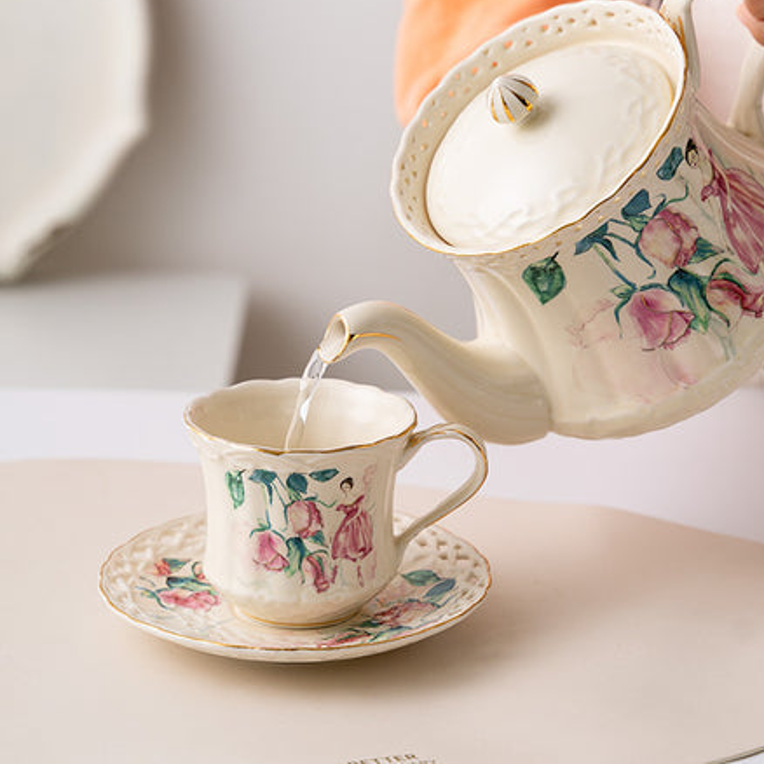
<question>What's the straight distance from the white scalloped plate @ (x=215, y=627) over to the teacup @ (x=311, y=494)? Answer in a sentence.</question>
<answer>From the white scalloped plate @ (x=215, y=627) to the teacup @ (x=311, y=494) it is 63 mm.</answer>
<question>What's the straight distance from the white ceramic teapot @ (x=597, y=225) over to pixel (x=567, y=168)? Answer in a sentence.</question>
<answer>From the white ceramic teapot @ (x=597, y=225) to pixel (x=567, y=168) it is 24 mm.</answer>
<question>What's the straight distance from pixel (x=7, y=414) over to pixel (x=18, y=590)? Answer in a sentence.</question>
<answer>From pixel (x=7, y=414) to pixel (x=18, y=590) it is 226 mm.</answer>
